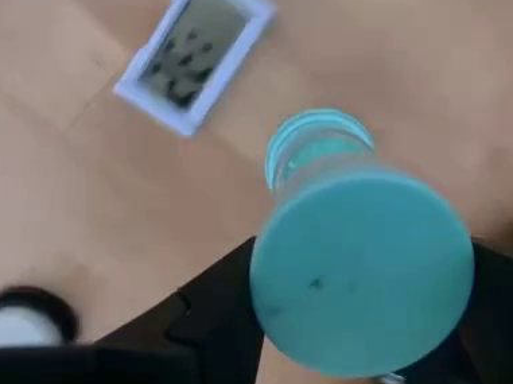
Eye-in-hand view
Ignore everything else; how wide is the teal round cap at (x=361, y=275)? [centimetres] Approximately 4.2 cm
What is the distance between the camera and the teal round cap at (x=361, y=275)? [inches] Approximately 3.2 in
